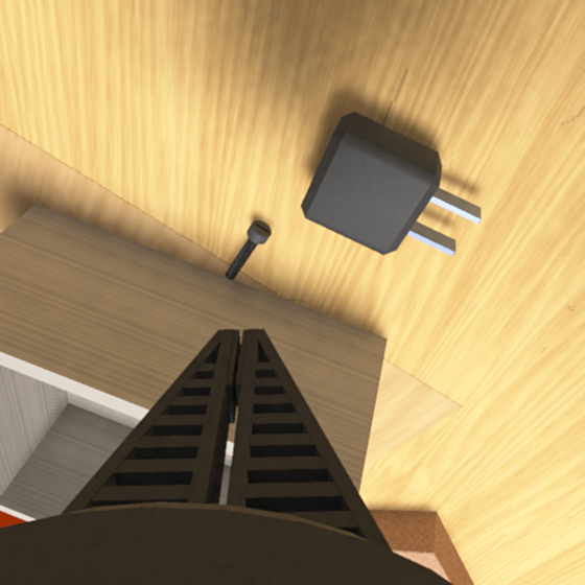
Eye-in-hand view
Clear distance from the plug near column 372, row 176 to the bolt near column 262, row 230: 21 mm
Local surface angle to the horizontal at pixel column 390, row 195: 0°
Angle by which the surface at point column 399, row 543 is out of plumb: 0°
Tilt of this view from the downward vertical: 44°
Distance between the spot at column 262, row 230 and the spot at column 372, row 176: 49 mm
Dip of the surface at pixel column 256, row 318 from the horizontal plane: 90°
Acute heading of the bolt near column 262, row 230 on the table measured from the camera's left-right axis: 60°
